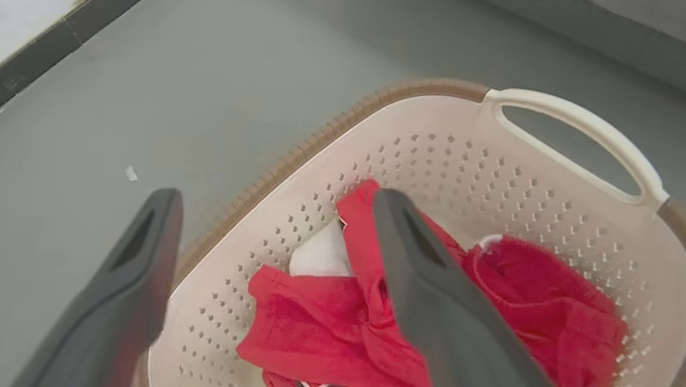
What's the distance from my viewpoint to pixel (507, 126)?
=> About 32 centimeters.
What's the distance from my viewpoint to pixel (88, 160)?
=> About 51 centimeters.
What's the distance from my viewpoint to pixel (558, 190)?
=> About 33 centimeters.
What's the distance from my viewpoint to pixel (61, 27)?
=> About 56 centimeters.
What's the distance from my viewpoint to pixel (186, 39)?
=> About 59 centimeters.
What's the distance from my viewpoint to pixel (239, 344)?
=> About 34 centimeters.
